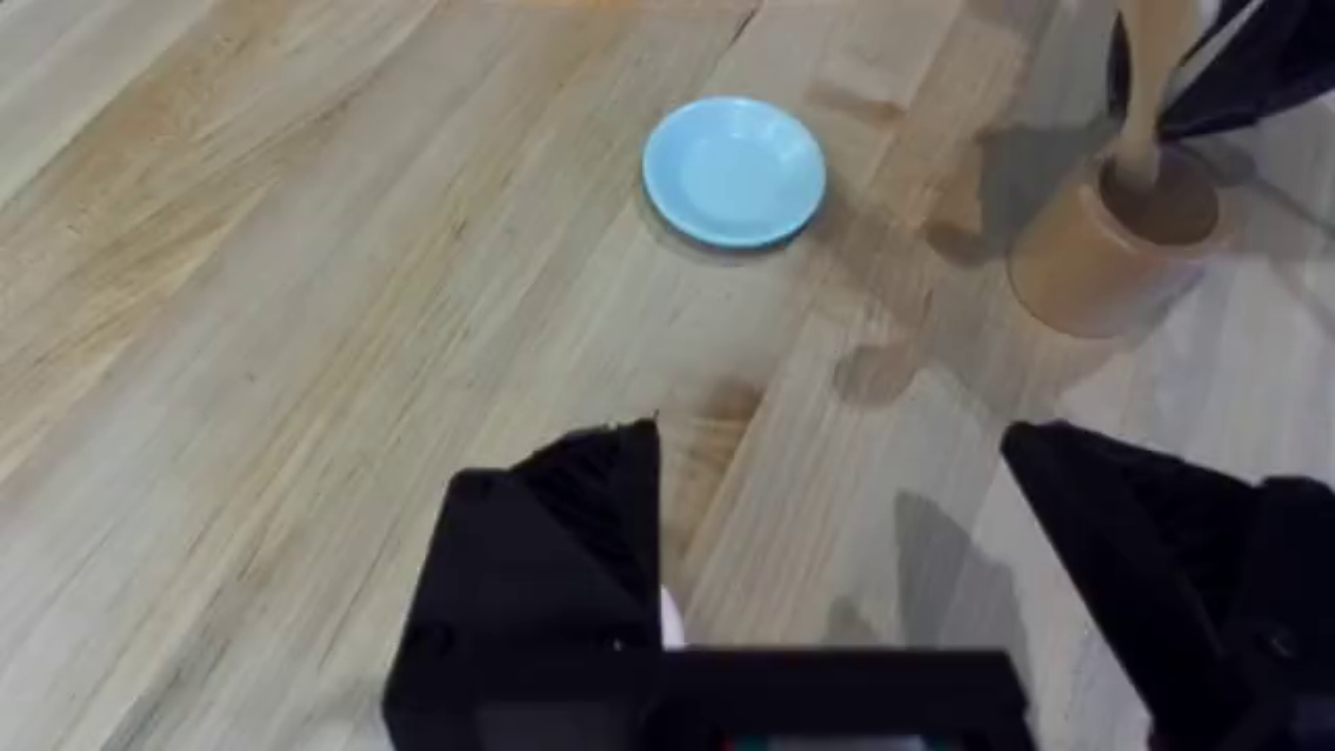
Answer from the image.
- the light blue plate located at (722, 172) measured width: 79 millimetres
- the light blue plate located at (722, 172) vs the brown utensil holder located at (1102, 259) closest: The brown utensil holder
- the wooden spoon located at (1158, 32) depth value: 216 millimetres
